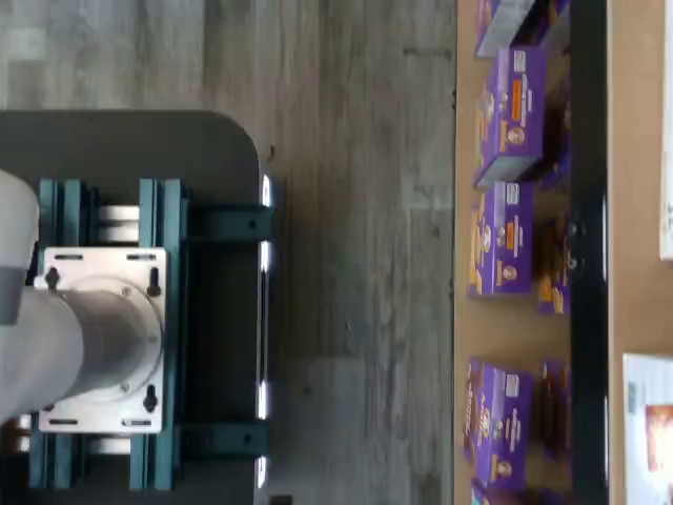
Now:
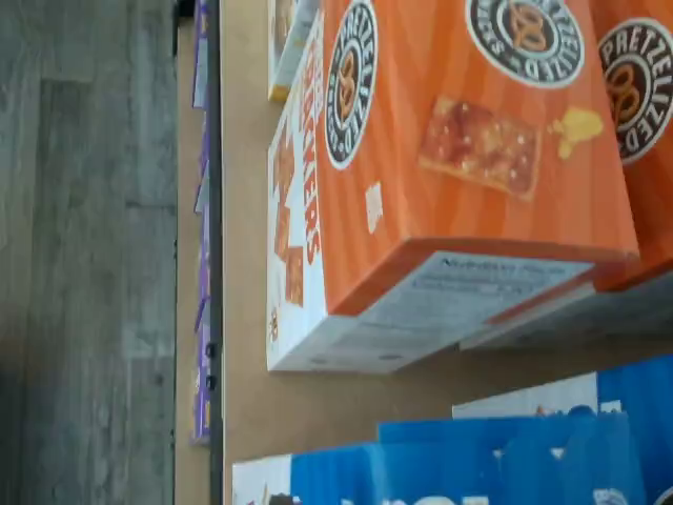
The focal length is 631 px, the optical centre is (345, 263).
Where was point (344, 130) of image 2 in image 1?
out of view
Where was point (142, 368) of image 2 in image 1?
[420, 219]
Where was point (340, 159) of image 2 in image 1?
out of view
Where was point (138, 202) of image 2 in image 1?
[414, 48]
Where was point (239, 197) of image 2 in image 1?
[629, 54]
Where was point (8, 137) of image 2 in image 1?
out of view
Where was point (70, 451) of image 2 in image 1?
[359, 291]
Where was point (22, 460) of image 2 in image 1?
[319, 295]
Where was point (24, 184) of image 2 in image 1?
[310, 35]
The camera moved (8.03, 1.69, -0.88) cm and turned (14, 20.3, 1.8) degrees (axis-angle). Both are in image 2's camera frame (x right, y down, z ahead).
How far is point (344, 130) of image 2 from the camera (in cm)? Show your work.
Match in image 1: out of view, so can't triangulate
Estimated depth ≈ 21.2 cm
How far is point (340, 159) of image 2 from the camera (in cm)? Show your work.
Match in image 1: out of view, so can't triangulate
Estimated depth ≈ 21.6 cm
